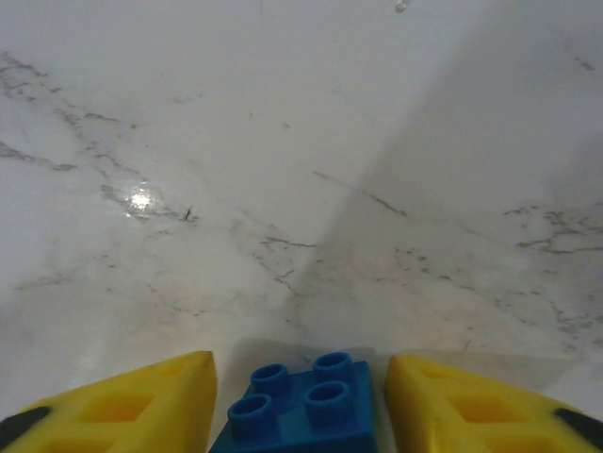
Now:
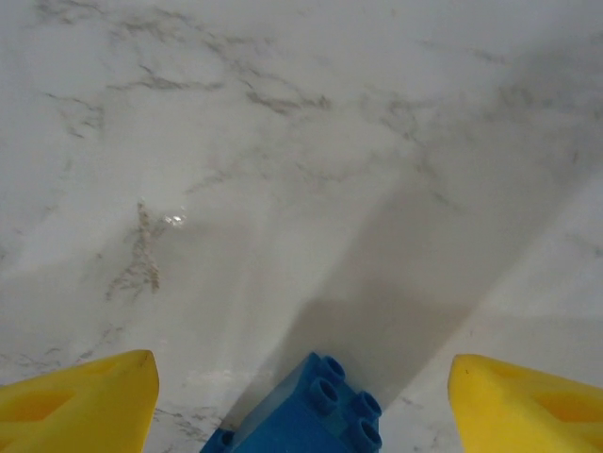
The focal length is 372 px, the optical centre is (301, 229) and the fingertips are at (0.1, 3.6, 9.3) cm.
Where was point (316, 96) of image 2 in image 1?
[182, 209]
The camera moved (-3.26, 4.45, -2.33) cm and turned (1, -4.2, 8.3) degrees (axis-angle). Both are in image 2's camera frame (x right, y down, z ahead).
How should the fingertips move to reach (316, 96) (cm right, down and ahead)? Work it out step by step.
In image 1: (182, 209)
Lens distortion: small
With the camera's turn undone = (182, 209) rotated by (-1, 4.2, -8.3) degrees = (210, 231)
Parallax in y = 231 - 96 = 135 px
Pixels from centre = 231 - 229 = 2 px
Depth = (focal length * move down - pixels from centre * move ahead) / parallax = (372 * 4.45 - 2 * (-2.33)) / 135 = (1655.4 - (-4.66)) / 135 = 1660.06 / 135 = 12.3 cm
Right of the camera = (x - centre x) * depth / focal length = (316 - 301) * 12.3 / 372 = 0.5 cm
Down from the camera = (y - centre y) * depth / focal length = (96 - 229) * 12.3 / 372 = -4.4 cm
Offset = (right, down, depth) - fingertips = (0.5, -4.4, 12.3) - (0.1, 3.6, 9.3) = (0.4, -8.0, 3.0) cm
Between the fingers? no
